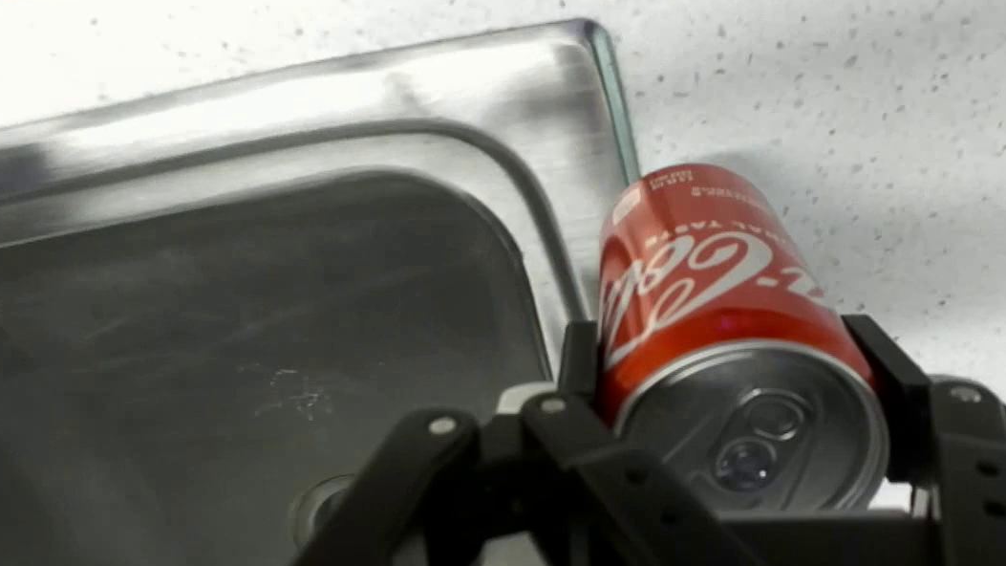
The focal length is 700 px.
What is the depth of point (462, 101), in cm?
23.3
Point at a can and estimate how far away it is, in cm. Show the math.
Position in the image: (734, 390)
Edges: (601, 337), (850, 337)
Size in pixels = 850 − 601 = 249 px
Real size ≈ 5.2 cm
Depth = focal length × real size ÷ size in pixels = 700 × 5.2 ÷ 249 = 14.6 cm
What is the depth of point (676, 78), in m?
0.234
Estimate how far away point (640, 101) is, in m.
0.237
